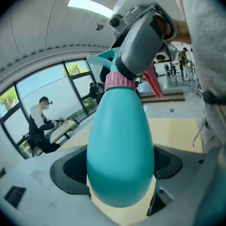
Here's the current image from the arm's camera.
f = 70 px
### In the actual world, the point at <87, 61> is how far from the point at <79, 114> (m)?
About 2.27 m apart.

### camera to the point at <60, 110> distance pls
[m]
Estimated at 1.95 m.

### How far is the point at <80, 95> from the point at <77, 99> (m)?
0.18 m

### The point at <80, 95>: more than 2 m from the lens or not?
yes

